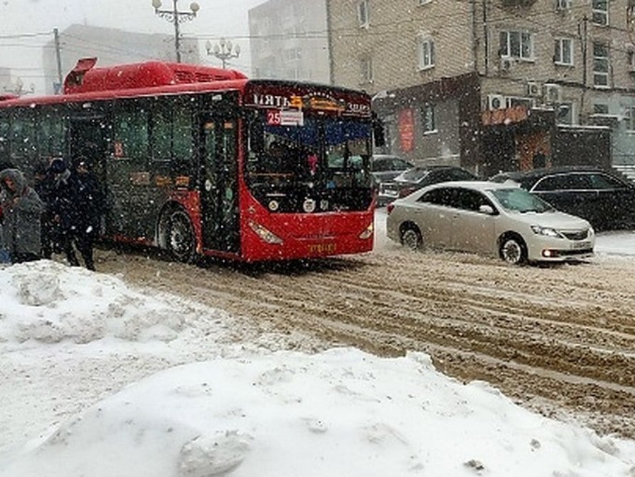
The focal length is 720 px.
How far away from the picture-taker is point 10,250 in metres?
9.62

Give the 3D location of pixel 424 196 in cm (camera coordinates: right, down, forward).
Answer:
(212, -83, 1419)

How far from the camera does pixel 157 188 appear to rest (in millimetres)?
12312

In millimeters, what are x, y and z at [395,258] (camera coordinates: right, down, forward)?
(1441, 365, 13228)

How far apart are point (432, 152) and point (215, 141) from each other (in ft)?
80.2

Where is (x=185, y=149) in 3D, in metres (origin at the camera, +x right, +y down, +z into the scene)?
(-2.17, -1.46, 11.71)

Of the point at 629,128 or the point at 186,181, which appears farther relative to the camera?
the point at 629,128

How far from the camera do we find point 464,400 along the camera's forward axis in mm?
4255

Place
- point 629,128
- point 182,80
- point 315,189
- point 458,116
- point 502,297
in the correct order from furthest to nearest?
1. point 629,128
2. point 458,116
3. point 182,80
4. point 315,189
5. point 502,297

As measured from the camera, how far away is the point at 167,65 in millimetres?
13187

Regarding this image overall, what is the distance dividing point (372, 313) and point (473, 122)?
25.0 meters

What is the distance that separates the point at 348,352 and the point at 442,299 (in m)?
4.31

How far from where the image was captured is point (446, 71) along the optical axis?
112 ft

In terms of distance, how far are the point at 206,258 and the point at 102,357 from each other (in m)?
6.74

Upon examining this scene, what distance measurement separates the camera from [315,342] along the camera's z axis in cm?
688

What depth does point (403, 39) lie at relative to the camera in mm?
36871

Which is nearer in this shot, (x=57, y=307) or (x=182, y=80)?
(x=57, y=307)

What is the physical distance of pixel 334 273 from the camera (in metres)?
11.5

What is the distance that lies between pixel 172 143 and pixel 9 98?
6.58 meters

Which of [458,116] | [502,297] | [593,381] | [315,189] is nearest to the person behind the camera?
[593,381]

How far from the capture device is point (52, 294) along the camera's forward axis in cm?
700

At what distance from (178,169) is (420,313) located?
210 inches

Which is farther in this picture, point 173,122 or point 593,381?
point 173,122
